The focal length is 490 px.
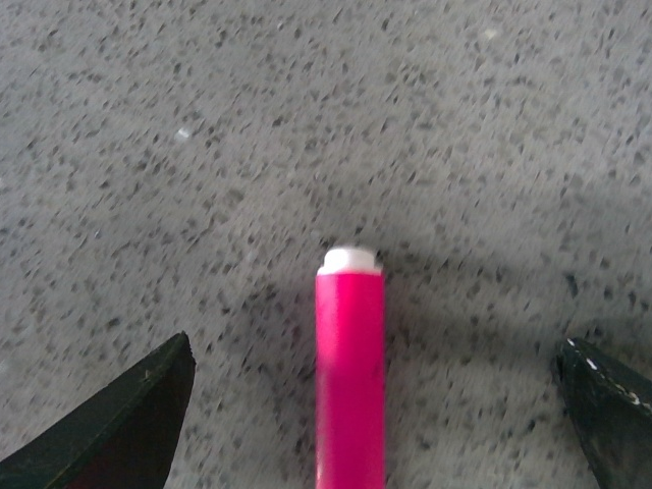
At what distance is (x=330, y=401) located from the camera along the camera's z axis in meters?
0.098

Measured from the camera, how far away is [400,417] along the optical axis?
0.109 meters

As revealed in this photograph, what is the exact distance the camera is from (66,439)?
0.067 meters

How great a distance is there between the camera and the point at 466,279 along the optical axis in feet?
0.364

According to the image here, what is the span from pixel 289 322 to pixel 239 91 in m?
0.061

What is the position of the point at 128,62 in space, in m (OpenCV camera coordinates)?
(-0.055, -0.050, 0.134)

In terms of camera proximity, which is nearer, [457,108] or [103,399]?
[103,399]

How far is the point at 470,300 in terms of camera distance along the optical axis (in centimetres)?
11.0

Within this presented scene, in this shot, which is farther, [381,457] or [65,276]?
[65,276]

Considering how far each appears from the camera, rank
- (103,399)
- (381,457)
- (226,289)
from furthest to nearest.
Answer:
(226,289), (381,457), (103,399)

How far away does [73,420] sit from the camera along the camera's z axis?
7.1cm

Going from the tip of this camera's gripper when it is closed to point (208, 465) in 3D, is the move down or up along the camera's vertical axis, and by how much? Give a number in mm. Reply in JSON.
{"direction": "down", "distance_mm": 29}

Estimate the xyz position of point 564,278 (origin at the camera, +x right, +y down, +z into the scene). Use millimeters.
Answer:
(53, 8, 107)

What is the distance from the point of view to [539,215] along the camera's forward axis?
4.36 inches

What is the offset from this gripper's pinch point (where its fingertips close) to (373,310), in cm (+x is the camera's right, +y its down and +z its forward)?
(0.1, -1.0, 0.0)

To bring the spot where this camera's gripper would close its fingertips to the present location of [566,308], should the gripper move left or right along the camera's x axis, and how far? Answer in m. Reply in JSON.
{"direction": "right", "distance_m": 0.045}

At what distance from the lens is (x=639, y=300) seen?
0.342 feet

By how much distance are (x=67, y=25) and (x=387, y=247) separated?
0.113 m

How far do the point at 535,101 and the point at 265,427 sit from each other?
100mm

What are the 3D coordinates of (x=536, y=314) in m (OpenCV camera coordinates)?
(0.047, 0.015, 0.107)

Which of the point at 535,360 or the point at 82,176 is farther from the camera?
the point at 82,176

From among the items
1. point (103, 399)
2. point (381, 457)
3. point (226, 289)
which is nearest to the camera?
point (103, 399)

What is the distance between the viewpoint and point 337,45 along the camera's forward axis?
4.95 inches

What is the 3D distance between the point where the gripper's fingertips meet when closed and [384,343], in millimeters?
13

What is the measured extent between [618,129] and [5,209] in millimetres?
159
